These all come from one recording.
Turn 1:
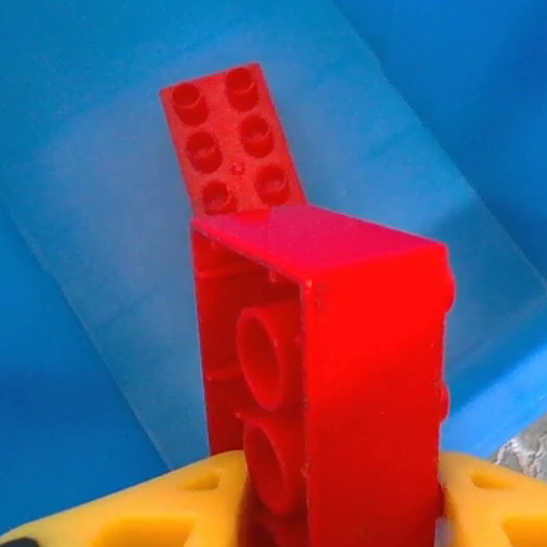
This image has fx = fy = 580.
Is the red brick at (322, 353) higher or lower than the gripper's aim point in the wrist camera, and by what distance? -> 1.5 inches up
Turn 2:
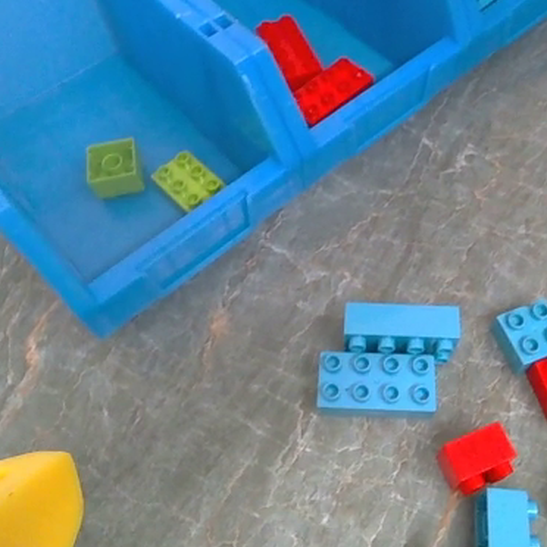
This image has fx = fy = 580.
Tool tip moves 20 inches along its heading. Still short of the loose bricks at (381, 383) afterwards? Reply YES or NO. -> NO
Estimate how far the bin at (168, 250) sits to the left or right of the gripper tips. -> 3.8 inches to the left
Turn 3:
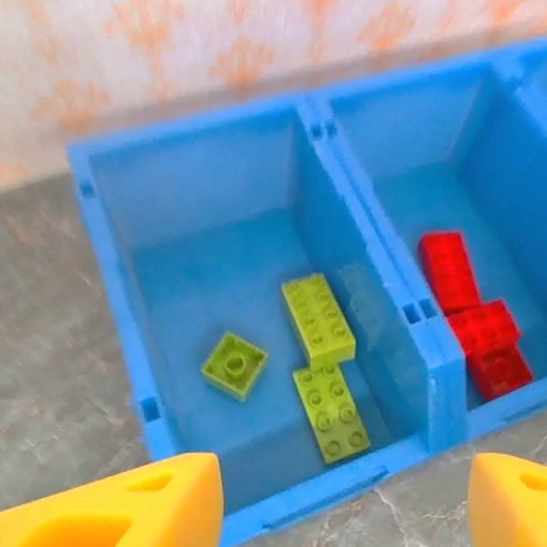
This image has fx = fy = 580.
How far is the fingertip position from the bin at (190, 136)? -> around 12.0 inches
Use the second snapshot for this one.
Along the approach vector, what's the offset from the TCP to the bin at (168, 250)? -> around 8.6 inches
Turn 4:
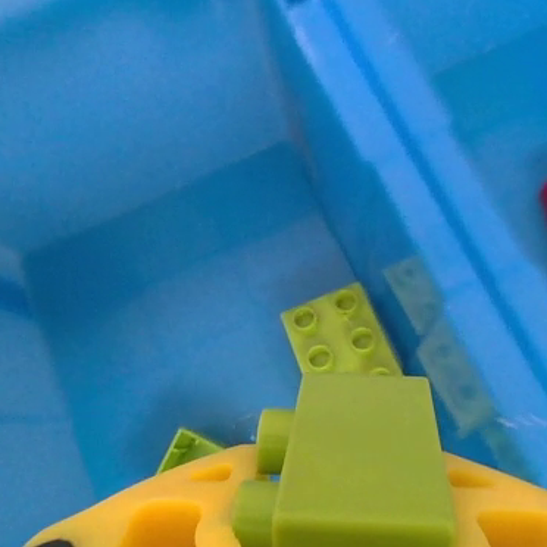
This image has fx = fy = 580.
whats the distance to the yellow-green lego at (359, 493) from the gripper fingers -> around 1.2 inches
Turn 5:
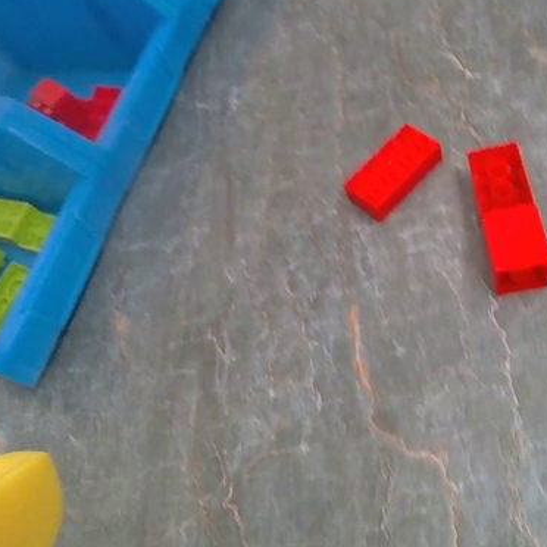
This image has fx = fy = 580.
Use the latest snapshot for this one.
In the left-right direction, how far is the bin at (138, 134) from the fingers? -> 6.2 inches to the left
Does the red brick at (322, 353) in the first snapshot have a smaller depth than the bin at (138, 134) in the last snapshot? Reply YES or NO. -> YES
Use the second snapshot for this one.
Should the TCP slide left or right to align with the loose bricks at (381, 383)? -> right
